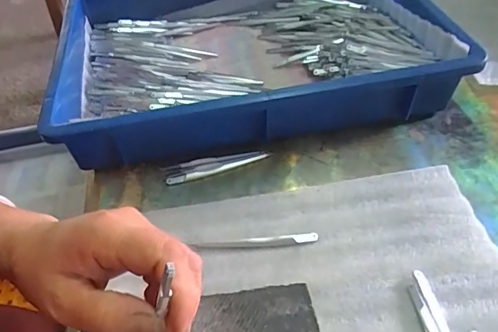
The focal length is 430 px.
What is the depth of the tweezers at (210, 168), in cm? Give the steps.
Edges: (165, 178), (270, 153)
Physical size across the view ~ 11.0 cm
Size in the image = sqrt((270 - 165)**2 + (178 - 153)**2) = 108 px
Depth = focal length * physical size / size in the image = 430 * 11.0 / 108 = 43.8 cm
